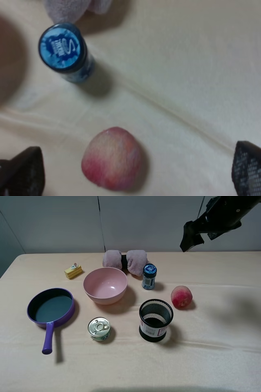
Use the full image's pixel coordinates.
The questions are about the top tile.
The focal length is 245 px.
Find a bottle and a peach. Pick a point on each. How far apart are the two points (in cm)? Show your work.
Bottle: pixel (63, 49), depth: about 25.2 cm
Peach: pixel (112, 158), depth: about 26.4 cm
Difference in the image plane: about 12.4 cm
Depth difference = 26.4 - 25.2 = 1.2 cm
Straight-line distance = sqrt(difference in the image plane^2 + depth difference^2) = sqrt(12.4^2 + 1.2^2) = 12.5 cm
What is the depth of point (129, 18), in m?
0.347
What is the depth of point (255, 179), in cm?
10.7
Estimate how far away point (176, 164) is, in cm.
33.1
